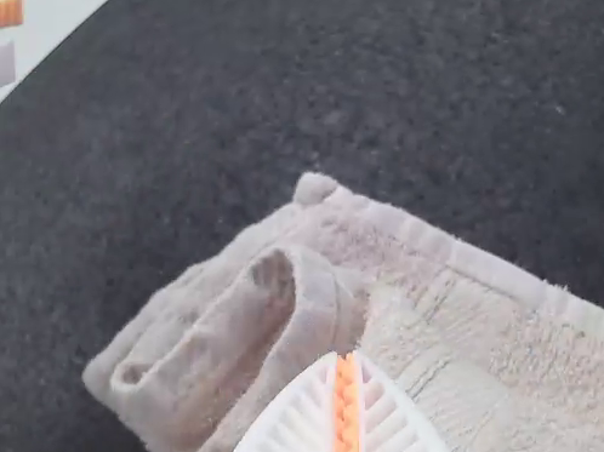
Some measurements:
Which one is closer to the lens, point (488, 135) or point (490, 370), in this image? Should be point (490, 370).
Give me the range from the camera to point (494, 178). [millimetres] I'd estimate 225 mm.
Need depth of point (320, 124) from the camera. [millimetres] Looks like 269 mm.
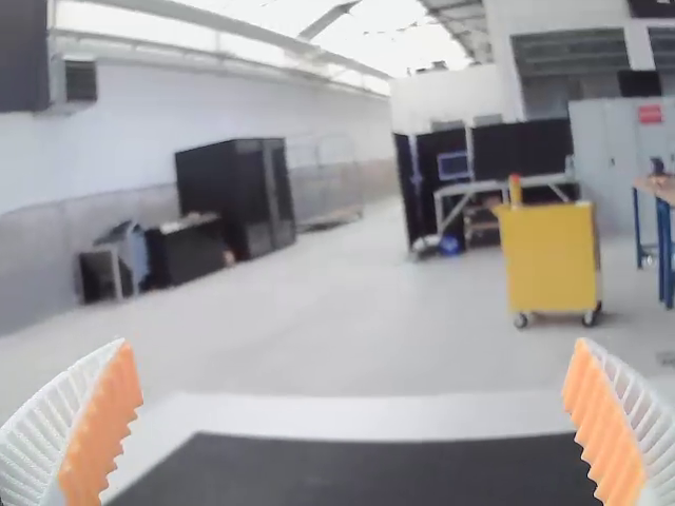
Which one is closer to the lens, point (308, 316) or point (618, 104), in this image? Should be point (308, 316).
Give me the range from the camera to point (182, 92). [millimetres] I'd estimate 7204 mm.
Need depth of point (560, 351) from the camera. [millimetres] Looks like 3430 mm.
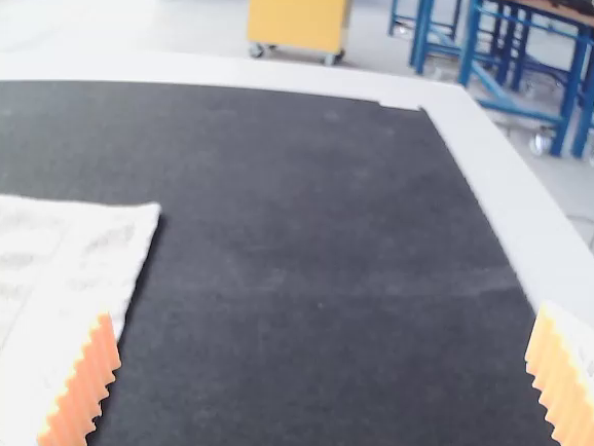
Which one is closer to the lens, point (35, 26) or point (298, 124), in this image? Should be point (298, 124).
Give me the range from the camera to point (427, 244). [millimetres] I'd estimate 519 mm.
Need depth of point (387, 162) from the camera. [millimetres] Looks like 672 mm.
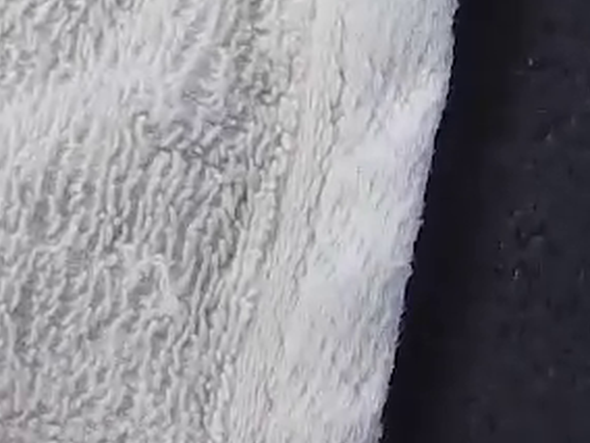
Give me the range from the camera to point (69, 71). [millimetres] I'd estimate 133 mm.
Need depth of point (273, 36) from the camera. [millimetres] Looks like 133 mm.
